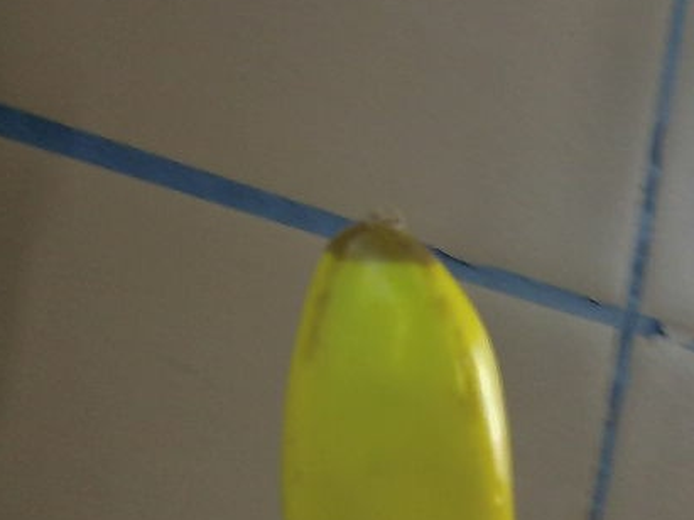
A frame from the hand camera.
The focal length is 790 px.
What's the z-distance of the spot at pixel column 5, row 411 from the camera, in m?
0.252 metres

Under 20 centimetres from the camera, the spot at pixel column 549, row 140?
nope

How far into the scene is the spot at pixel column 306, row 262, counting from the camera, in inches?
11.5 inches

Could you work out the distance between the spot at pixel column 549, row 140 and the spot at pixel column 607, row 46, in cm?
5.5 centimetres

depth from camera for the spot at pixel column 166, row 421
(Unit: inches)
10.7 inches

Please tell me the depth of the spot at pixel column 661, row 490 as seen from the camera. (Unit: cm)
36.6 centimetres

